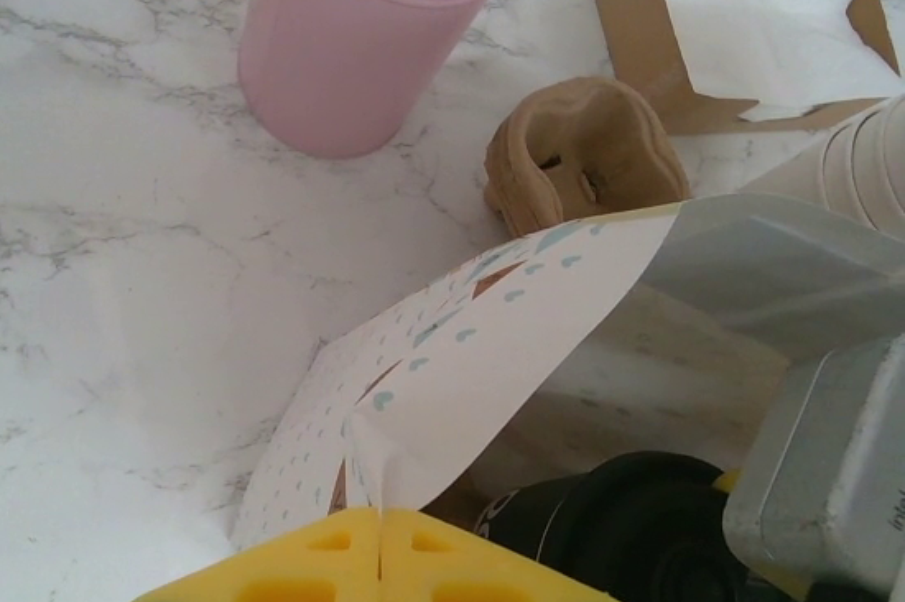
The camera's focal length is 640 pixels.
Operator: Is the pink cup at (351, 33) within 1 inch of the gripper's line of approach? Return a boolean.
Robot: false
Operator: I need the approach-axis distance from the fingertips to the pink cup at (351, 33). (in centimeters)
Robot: I'd say 23.3 centimeters.
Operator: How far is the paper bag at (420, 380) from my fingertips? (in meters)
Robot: About 0.044 meters.
